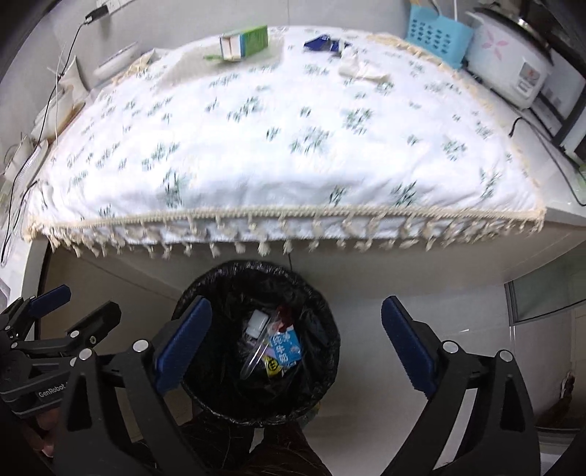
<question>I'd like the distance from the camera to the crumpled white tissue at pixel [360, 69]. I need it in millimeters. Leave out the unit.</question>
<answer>230</answer>
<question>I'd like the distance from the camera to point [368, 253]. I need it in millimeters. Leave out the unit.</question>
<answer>389</answer>
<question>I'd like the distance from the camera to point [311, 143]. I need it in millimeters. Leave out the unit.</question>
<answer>184</answer>
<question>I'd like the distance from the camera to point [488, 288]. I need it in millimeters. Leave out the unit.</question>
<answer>923</answer>
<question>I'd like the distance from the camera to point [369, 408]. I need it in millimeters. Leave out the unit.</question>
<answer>750</answer>
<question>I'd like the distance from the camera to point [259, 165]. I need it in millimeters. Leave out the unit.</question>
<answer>174</answer>
